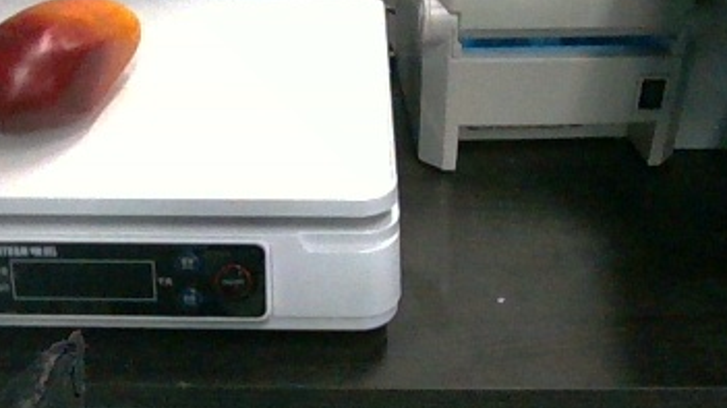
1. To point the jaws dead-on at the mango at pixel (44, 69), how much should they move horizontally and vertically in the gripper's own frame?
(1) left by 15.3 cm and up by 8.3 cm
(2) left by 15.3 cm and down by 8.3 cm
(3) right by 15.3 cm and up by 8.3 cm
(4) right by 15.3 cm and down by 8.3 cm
(2) left by 15.3 cm and down by 8.3 cm
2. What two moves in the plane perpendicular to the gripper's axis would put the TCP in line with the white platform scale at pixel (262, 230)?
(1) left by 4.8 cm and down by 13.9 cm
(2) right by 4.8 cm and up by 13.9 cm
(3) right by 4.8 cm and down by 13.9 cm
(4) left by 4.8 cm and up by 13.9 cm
(1) left by 4.8 cm and down by 13.9 cm
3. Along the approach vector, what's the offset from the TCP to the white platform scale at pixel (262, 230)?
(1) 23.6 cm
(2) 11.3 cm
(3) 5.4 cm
(1) 23.6 cm
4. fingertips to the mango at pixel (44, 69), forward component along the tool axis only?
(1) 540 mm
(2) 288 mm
(2) 288 mm
